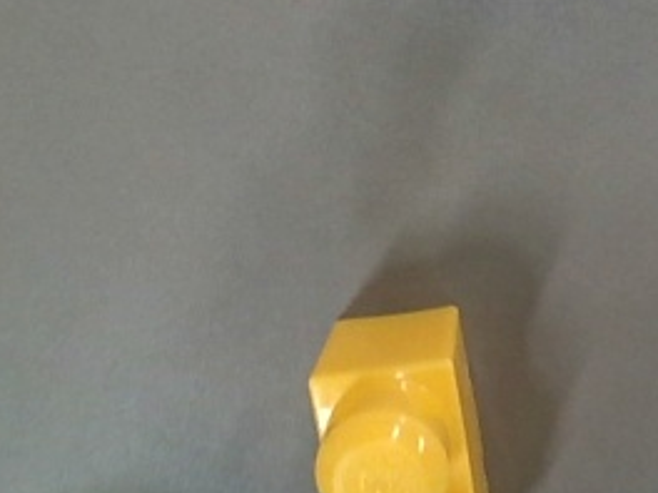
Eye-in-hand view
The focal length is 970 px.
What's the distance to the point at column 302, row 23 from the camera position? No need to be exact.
In this image, the depth of the point at column 302, row 23 is roughly 222 millimetres.

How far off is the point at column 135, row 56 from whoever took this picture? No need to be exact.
The point at column 135, row 56 is at a depth of 229 millimetres.

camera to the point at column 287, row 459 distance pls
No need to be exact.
The point at column 287, row 459 is at a depth of 249 millimetres.

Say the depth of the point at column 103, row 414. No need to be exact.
The image puts the point at column 103, row 414 at a depth of 254 millimetres.

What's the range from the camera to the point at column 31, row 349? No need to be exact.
The point at column 31, row 349 appears at a camera distance of 252 millimetres.

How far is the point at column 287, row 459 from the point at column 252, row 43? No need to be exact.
The distance separating the point at column 287, row 459 and the point at column 252, row 43 is roughly 103 millimetres.

